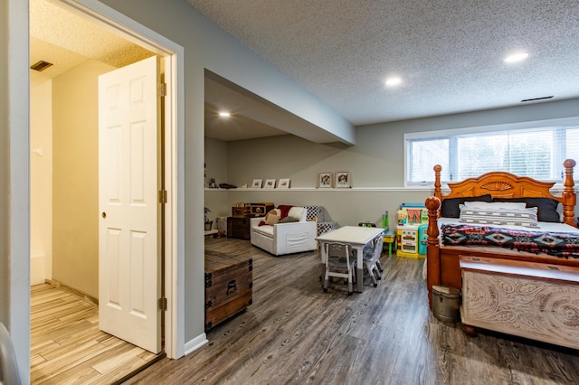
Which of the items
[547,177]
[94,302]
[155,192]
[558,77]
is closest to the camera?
[155,192]

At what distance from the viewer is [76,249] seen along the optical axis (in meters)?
2.85

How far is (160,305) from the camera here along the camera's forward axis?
6.31ft

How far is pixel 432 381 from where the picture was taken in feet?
5.48

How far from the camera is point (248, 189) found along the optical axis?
728cm

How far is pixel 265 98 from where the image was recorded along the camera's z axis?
9.27 ft

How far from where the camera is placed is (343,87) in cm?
354

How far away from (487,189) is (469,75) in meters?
2.12

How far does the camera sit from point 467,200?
14.3ft

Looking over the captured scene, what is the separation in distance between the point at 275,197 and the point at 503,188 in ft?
14.9

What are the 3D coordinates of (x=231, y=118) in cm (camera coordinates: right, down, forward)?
(-113, -143, 528)

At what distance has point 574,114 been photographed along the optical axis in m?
4.08

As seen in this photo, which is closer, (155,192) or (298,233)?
(155,192)

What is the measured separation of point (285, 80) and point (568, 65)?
3.06m

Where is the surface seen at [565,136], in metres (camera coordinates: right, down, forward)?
(4.23, -0.85, 4.16)

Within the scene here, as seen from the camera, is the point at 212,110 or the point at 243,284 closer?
the point at 243,284

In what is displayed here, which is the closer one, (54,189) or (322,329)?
(322,329)

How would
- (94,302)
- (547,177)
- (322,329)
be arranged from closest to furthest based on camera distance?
(322,329) → (94,302) → (547,177)

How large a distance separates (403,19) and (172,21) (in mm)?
1719

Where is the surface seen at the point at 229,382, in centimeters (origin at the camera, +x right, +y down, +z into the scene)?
(-37, 117, 167)

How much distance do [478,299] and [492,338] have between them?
35cm

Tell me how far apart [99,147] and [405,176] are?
16.0ft

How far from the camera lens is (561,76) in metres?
3.21
